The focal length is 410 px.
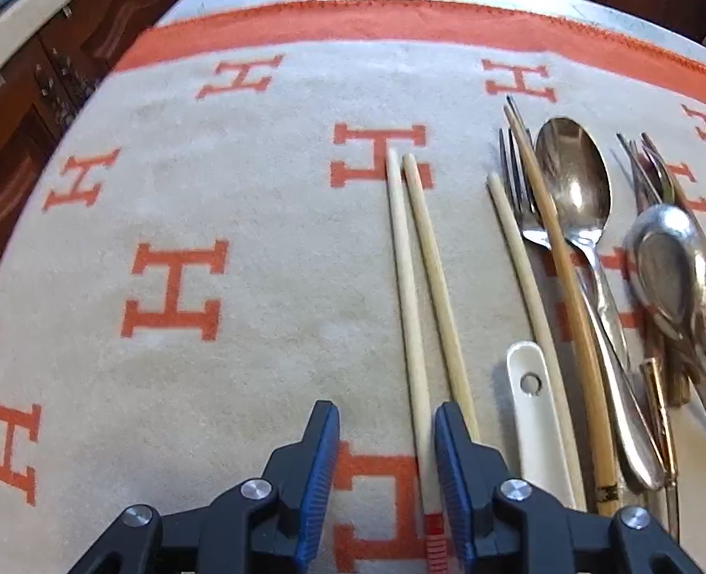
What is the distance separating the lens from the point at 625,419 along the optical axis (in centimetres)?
11.1

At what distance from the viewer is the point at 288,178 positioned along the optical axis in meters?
0.18

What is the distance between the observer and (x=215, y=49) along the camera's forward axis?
0.25 metres

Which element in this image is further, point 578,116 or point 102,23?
point 102,23

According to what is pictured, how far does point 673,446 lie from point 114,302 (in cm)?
22.9

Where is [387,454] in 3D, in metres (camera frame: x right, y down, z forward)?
(0.011, 0.054, 0.122)

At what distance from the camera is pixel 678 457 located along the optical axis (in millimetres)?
109

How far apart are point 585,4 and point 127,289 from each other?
503 millimetres

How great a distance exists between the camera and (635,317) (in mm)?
138

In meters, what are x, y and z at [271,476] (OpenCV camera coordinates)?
(-0.020, 0.043, 0.085)

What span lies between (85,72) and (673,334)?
1.865 ft

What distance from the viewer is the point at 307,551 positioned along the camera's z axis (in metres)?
0.07

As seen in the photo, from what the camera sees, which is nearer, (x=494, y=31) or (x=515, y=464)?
(x=515, y=464)

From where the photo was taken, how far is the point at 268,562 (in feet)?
0.22

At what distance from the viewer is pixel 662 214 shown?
134 millimetres

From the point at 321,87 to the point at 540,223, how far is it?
0.14 metres

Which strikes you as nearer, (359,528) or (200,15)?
(359,528)
